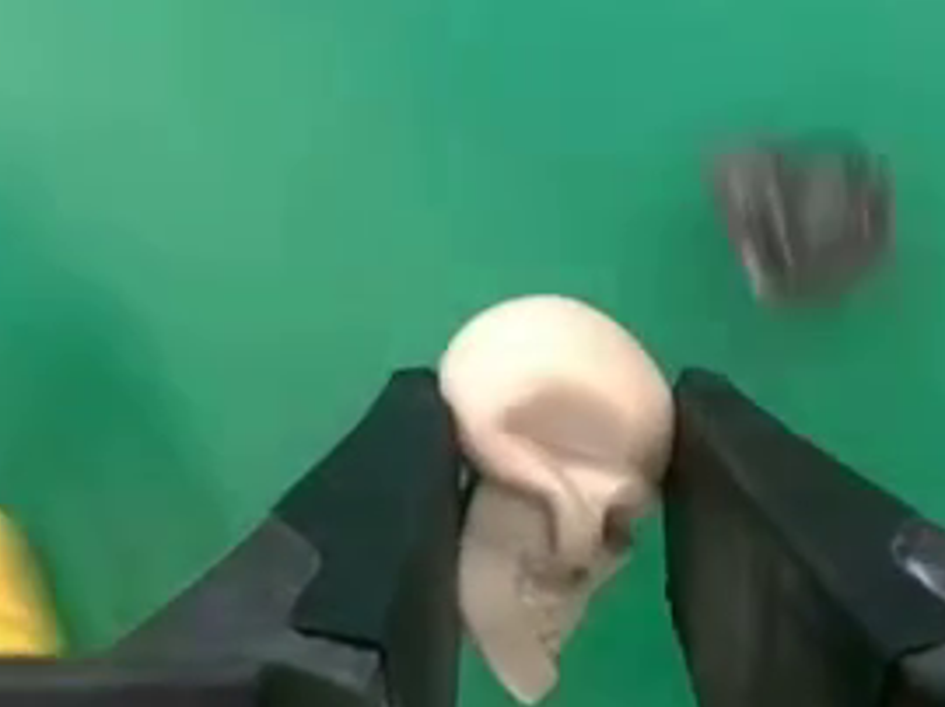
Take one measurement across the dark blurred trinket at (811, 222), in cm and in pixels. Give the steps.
Physical size: about 2.0 cm
Edges: (722, 222), (894, 222)
Size in pixels = 894 - 722 = 172 px
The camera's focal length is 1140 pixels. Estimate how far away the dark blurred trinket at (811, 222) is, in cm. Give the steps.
Depth = focal length * physical size / size in pixels = 1140 * 2.0 / 172 = 13.3 cm
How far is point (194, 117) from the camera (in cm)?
16.8
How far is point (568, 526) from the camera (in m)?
0.099
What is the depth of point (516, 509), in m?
0.102
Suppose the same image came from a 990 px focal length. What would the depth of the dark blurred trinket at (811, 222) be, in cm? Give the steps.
Depth = focal length * physical size / size in pixels = 990 * 2.0 / 172 = 11.5 cm
